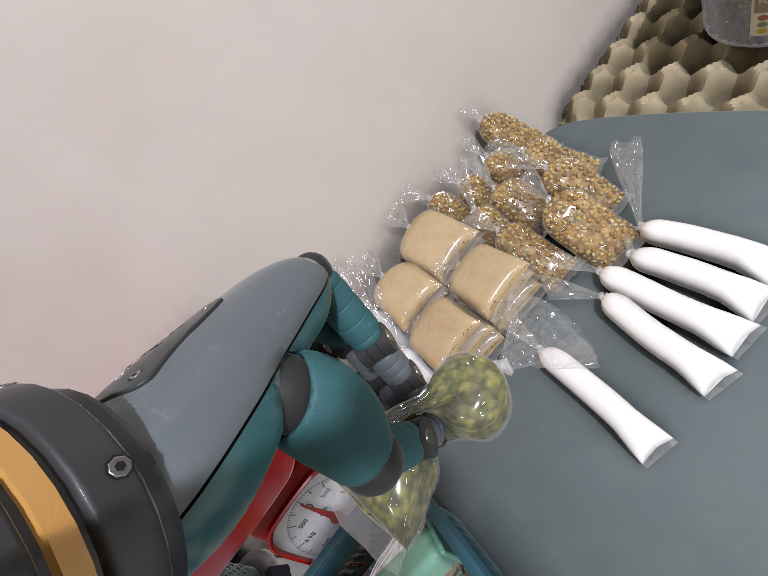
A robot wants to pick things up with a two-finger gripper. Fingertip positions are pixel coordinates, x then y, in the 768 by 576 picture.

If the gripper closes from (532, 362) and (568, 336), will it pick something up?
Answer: No

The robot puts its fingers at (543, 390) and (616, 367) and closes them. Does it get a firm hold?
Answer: Yes

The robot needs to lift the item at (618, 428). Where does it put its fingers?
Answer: [[578, 413], [618, 379]]

